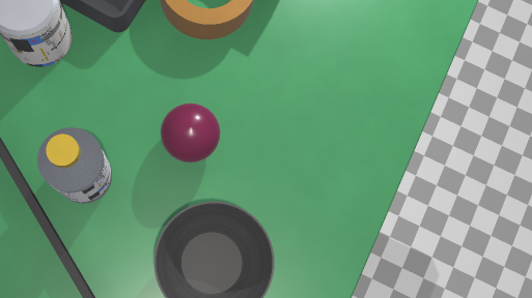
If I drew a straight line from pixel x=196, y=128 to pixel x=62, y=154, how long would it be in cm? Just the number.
15.9
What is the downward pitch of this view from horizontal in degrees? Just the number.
76
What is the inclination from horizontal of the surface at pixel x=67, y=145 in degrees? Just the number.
0
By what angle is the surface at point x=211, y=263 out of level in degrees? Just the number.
0
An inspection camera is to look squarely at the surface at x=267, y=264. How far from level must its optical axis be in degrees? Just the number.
20
